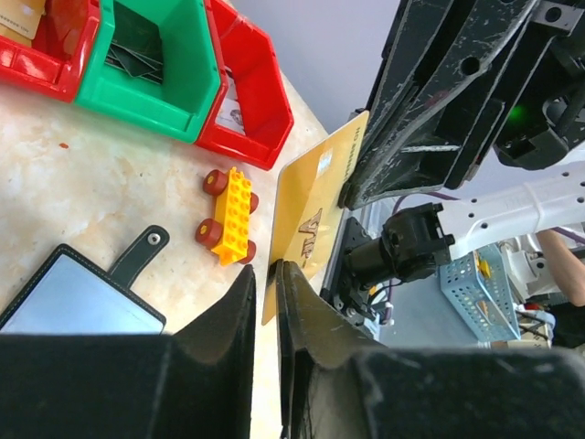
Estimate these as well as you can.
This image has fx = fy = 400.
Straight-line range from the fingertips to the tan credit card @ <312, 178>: 38 mm.
